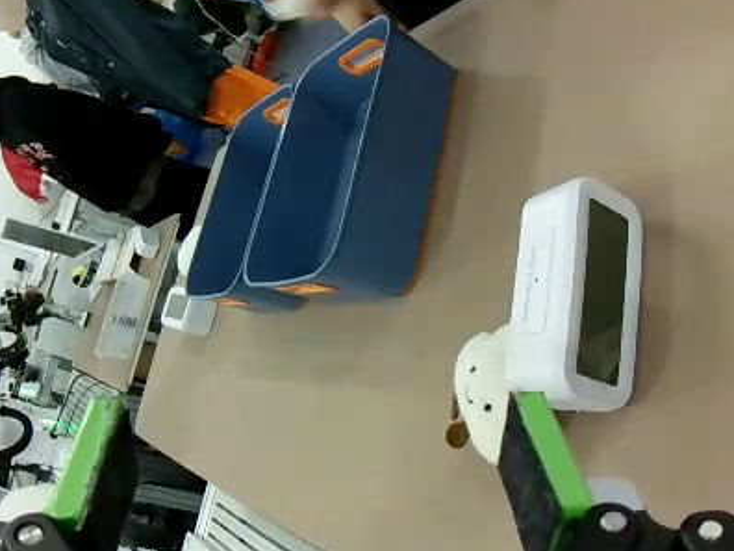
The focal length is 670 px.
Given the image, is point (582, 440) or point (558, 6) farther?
point (558, 6)

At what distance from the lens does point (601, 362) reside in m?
0.379

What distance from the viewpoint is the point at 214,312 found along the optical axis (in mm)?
1048

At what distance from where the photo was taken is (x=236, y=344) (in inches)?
36.95

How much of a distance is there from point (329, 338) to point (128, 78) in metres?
1.695

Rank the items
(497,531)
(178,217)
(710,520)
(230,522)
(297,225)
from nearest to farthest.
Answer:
(710,520), (497,531), (297,225), (230,522), (178,217)

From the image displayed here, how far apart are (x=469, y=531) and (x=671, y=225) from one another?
256 mm

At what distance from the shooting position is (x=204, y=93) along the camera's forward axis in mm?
2186

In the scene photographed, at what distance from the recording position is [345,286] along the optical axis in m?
0.622

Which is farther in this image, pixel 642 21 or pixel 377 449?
pixel 377 449

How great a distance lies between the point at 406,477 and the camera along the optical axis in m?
0.546

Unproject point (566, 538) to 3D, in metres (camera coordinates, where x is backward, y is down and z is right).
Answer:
(-0.104, 0.044, 0.034)

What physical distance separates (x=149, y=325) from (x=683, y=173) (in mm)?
1943

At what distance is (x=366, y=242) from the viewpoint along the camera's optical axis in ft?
1.930

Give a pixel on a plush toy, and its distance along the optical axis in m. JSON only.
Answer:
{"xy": [480, 386], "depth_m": 0.447}

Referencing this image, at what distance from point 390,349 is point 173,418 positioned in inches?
22.53

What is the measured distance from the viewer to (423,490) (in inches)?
20.67

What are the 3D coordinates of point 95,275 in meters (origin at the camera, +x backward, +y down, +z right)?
(-3.065, 0.012, -1.306)
